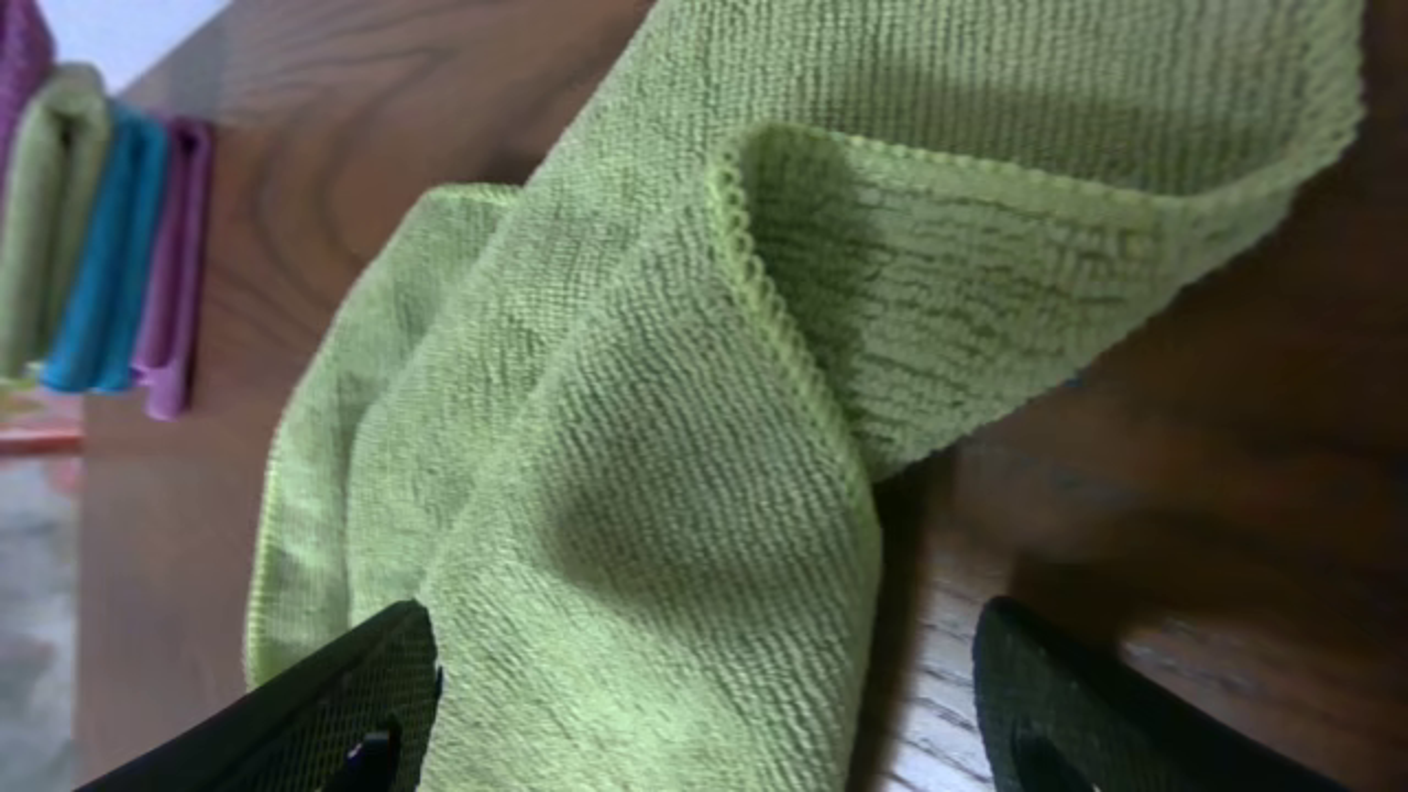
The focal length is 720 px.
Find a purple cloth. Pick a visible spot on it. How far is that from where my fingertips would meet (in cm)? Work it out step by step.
Where the fingertips would meet: pixel (696, 655), depth ~ 9.5 cm
Purple cloth: pixel (163, 353), depth ~ 37.6 cm
Forward = object depth - fingertip depth = 37.6 - 9.5 = 28.1 cm
Right of the fingertips ~ -28.3 cm
Down from the fingertips ~ -5.6 cm
Distance = sqrt(forward**2 + right**2 + down**2) = sqrt(28.1**2 + (-28.3)**2 + (-5.6)**2) = 40.3 cm
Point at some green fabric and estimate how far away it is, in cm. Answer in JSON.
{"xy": [872, 199], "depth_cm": 8.3}
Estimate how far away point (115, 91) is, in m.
0.526
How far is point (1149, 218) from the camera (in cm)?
6.7
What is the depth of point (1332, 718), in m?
0.072
